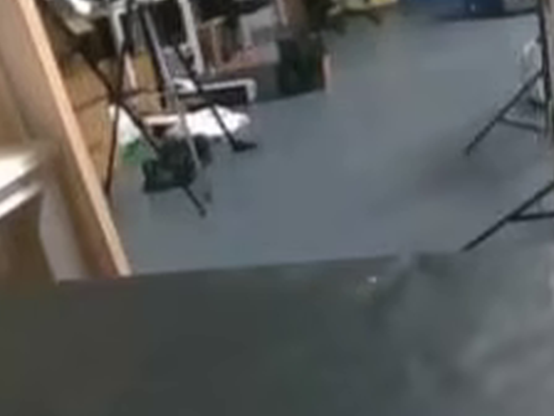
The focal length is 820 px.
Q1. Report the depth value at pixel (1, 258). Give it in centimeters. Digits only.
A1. 141.8

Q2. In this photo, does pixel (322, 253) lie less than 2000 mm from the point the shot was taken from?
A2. no

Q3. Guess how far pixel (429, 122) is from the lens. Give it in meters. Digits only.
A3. 3.901

